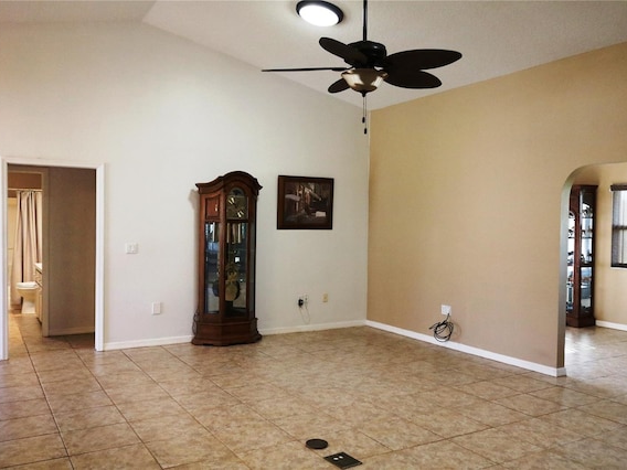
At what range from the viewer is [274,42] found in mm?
5919

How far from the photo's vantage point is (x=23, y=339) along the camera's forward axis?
650cm

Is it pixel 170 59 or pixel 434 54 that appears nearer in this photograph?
pixel 434 54

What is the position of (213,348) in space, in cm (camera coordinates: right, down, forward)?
(-112, 127, 619)

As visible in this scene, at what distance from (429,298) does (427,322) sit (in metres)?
0.30

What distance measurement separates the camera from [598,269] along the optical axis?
8059 mm

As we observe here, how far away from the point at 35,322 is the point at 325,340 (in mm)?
3989

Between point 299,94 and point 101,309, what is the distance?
3.56 meters

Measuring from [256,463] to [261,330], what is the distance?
3623 mm

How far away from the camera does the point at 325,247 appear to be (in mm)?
7327

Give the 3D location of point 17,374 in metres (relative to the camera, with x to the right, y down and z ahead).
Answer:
(-2.72, 1.28, 5.06)

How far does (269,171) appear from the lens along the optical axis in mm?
6928

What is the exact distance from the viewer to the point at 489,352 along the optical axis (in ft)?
19.4

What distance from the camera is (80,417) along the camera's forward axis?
3.99 m

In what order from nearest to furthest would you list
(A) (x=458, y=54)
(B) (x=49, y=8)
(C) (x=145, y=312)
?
(A) (x=458, y=54) → (B) (x=49, y=8) → (C) (x=145, y=312)

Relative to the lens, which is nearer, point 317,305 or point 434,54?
point 434,54

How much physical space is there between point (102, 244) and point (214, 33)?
2.59 metres

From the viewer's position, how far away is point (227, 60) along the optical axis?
660cm

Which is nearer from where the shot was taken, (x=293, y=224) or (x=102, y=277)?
(x=102, y=277)

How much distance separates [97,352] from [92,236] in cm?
168

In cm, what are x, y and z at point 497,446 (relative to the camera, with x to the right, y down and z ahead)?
(121, 139, 360)

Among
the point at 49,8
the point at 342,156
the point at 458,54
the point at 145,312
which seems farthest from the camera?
the point at 342,156

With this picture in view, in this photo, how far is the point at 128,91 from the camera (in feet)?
19.8
